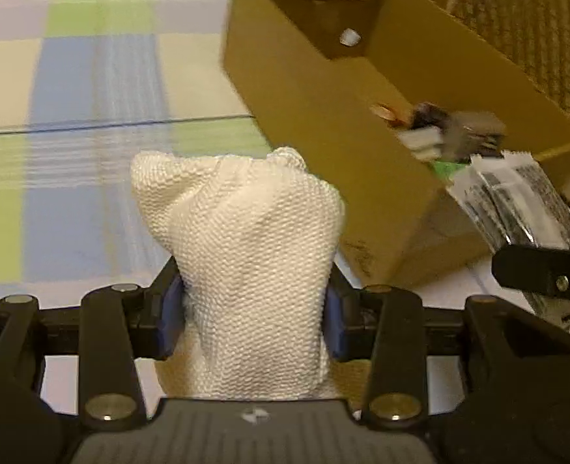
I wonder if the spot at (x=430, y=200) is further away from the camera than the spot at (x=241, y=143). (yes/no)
No.

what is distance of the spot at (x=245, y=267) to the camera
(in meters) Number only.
0.124

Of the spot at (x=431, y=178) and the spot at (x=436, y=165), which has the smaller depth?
spot at (x=431, y=178)

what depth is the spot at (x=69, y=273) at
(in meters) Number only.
0.333

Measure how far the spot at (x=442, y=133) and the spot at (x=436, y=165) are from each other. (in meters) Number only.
0.054

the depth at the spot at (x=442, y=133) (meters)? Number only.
0.447

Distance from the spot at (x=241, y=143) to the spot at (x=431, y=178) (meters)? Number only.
0.234

